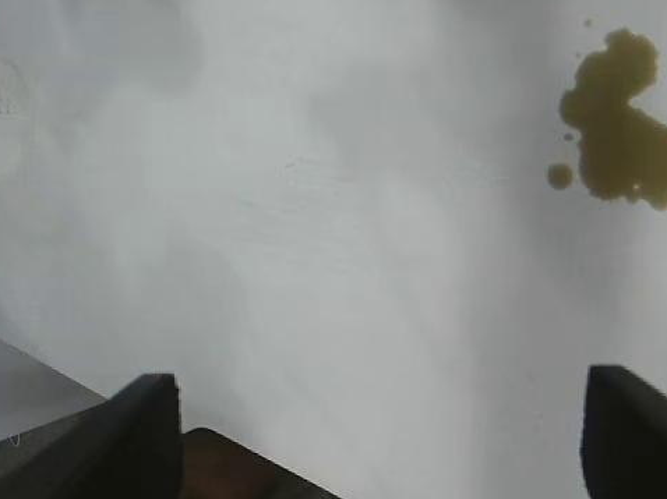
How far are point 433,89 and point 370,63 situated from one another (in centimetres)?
4.1

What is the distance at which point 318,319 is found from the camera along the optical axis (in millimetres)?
428

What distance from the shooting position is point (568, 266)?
32.1cm

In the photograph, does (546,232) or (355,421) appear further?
(355,421)

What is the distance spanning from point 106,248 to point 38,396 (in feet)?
1.207

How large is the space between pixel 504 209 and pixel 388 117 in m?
0.081

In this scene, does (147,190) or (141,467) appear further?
(147,190)

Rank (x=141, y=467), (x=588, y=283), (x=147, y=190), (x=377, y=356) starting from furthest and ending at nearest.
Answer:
1. (x=147, y=190)
2. (x=377, y=356)
3. (x=588, y=283)
4. (x=141, y=467)

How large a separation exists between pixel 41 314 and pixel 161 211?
206mm

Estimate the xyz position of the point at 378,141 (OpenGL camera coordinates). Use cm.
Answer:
(2.4, 5.8, -37.8)

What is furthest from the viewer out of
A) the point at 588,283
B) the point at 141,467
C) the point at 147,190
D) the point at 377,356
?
the point at 147,190

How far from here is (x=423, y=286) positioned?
37.5 cm

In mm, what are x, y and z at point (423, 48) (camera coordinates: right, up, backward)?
(45, 100, -351)

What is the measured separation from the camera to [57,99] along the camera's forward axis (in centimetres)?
57.5

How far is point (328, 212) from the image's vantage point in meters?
0.410

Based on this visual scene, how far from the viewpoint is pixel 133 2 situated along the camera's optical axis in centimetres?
49.3

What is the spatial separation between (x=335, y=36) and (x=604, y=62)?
0.486 feet

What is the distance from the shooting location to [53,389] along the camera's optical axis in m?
0.857

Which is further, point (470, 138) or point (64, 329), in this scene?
point (64, 329)

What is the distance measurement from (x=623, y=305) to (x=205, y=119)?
0.282 m

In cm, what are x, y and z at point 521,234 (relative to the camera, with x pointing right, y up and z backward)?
(8.8, 0.7, -33.3)

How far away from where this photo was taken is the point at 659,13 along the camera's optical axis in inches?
10.97

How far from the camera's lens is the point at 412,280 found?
37.9 centimetres
